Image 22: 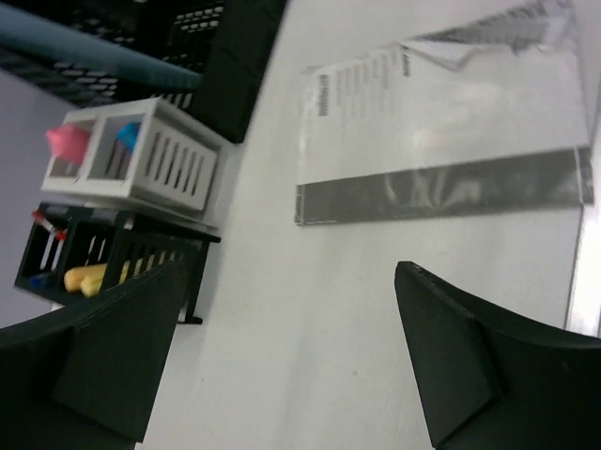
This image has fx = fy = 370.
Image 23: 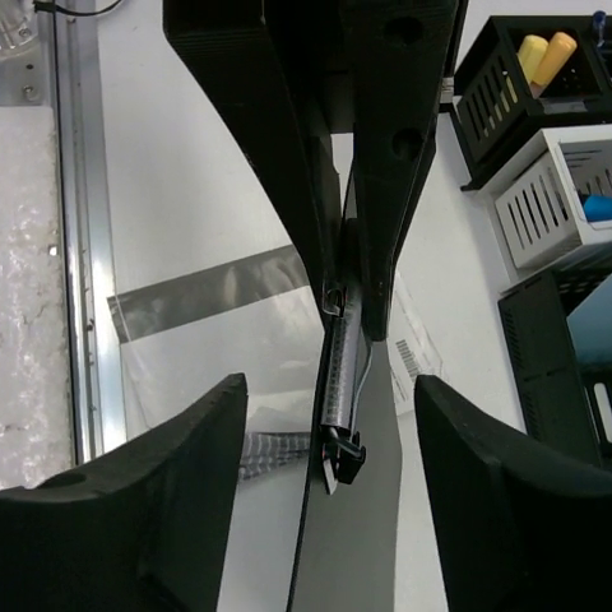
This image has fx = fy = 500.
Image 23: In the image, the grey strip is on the left.
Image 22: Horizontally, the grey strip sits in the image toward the right.
